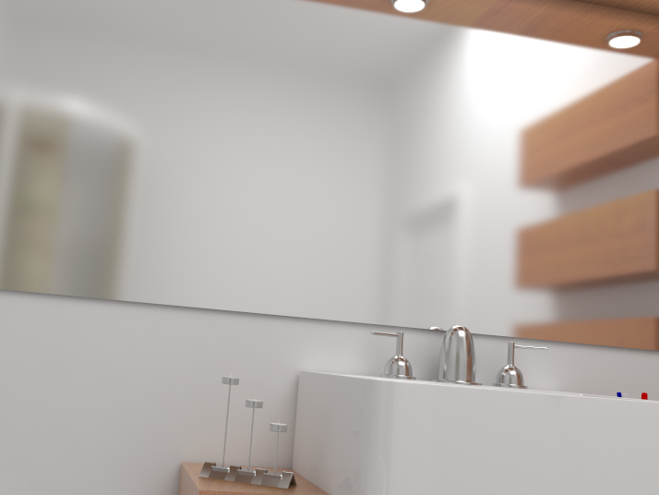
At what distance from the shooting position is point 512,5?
211 centimetres

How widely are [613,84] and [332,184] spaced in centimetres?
81

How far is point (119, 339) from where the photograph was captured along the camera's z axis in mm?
1765

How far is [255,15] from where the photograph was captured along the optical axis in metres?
1.92

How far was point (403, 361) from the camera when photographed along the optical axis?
1.83 meters

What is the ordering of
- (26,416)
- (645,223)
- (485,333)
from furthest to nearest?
(645,223)
(485,333)
(26,416)

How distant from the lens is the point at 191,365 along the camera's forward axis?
1799mm

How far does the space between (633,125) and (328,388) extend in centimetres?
113

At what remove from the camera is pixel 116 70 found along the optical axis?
1823 millimetres

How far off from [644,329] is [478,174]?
57 centimetres

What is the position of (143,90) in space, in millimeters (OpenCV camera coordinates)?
(-424, -356, 1833)

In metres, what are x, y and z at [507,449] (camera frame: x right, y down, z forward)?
(0.29, 0.33, 1.38)

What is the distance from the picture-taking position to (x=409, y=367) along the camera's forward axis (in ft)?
6.01

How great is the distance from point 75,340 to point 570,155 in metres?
1.29

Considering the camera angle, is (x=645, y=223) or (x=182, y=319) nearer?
(x=182, y=319)

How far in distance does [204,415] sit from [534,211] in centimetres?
94

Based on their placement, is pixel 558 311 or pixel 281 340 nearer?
pixel 281 340

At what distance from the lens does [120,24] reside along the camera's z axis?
1.84 metres

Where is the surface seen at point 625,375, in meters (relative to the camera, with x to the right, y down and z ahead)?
(0.73, 0.31, 2.08)

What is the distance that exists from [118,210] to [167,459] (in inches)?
21.8

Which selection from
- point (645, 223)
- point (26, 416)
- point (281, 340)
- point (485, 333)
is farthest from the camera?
point (645, 223)

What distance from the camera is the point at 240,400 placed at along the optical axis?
5.96 feet
